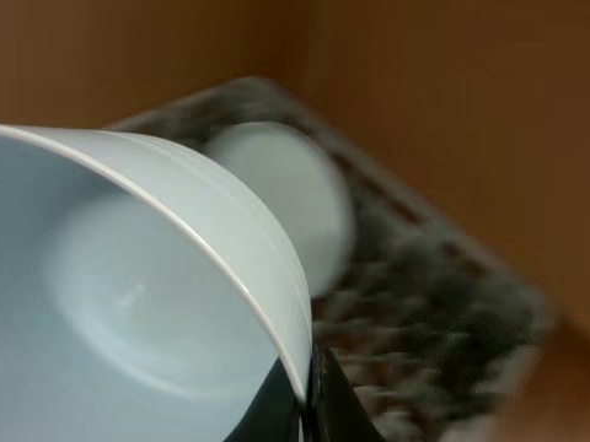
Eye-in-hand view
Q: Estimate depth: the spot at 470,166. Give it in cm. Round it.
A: 49 cm
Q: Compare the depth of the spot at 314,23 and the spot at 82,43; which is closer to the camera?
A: The spot at 82,43
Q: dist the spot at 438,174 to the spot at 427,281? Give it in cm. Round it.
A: 15 cm
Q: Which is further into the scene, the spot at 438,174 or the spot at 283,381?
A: The spot at 438,174
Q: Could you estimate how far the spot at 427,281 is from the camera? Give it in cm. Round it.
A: 45 cm
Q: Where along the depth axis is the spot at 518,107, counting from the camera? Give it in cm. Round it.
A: 42 cm
